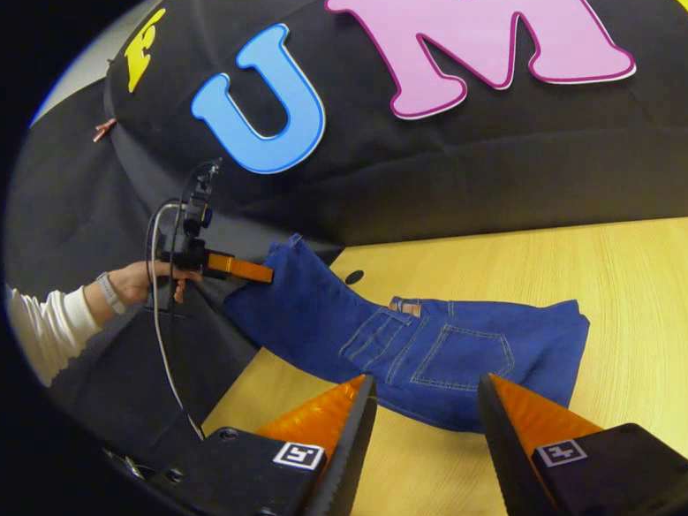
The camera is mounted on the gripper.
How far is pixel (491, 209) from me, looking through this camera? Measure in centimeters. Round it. 48 centimeters
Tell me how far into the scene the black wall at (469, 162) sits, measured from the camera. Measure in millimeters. 405 millimeters
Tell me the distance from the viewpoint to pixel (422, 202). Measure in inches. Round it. 21 inches
